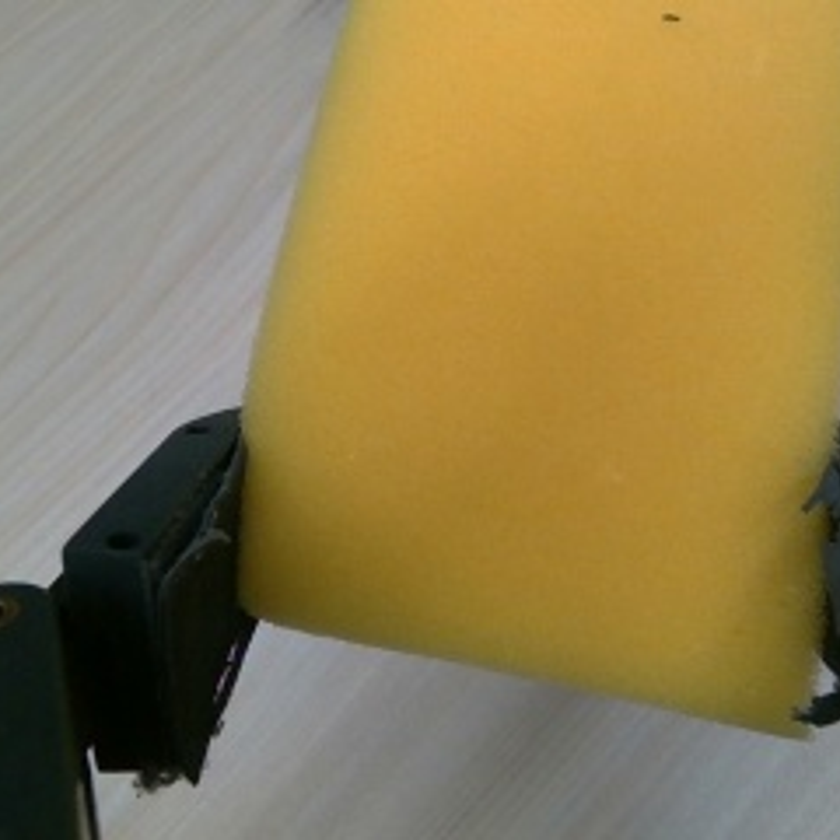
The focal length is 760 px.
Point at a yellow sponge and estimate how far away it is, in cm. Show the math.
Location: (540, 397)
Endpoints: (267, 304), (838, 368)
Apparent size = sqrt((838 - 267)**2 + (368 - 304)**2) = 575 px
Actual size ~ 6.6 cm
Depth = focal length * actual size / apparent size = 760 * 6.6 / 575 = 8.7 cm
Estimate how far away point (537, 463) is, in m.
0.084
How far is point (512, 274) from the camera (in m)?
0.086
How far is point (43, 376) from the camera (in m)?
0.260
